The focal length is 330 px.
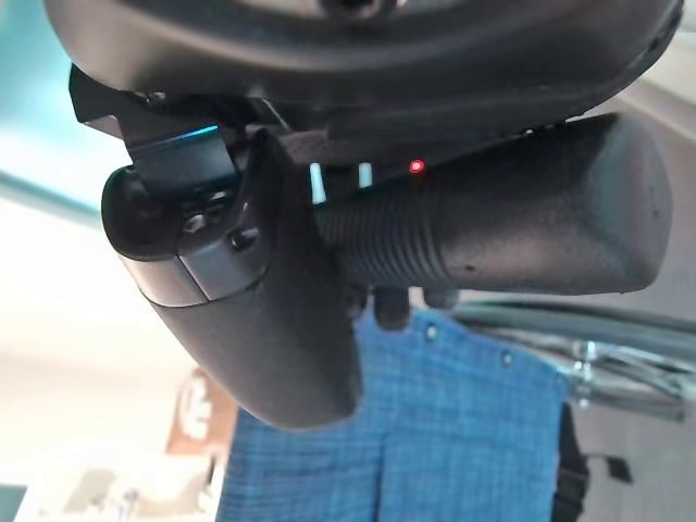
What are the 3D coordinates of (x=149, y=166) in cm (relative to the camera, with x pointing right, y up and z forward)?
(-3.4, 1.8, 5.6)

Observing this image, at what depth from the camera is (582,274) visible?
5.7 centimetres

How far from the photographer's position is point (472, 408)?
0.246 m

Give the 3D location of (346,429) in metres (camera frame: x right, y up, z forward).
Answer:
(-0.001, -0.084, 0.174)

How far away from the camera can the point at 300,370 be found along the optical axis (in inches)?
2.99

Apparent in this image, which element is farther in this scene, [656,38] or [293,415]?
[293,415]

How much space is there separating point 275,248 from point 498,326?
257 mm

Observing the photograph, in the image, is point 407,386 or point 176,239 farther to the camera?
point 407,386

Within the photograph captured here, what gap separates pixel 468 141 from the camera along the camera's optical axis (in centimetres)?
6.4

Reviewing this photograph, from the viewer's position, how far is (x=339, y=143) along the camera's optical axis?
0.233ft

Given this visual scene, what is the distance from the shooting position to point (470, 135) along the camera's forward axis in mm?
60

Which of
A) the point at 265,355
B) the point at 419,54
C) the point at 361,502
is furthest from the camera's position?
the point at 361,502

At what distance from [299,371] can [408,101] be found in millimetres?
59

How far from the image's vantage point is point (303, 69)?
0.148 ft

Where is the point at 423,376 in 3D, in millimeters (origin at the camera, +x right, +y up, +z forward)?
(51, -71, 220)

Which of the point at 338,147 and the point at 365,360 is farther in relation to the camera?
the point at 365,360

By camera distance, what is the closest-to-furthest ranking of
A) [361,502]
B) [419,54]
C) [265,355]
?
[419,54]
[265,355]
[361,502]

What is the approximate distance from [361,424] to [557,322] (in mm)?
209

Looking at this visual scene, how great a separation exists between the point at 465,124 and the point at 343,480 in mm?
180

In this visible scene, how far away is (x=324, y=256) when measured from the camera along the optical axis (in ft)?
0.253

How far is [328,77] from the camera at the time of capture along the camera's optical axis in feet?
0.153

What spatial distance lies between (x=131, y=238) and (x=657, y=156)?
0.319 ft
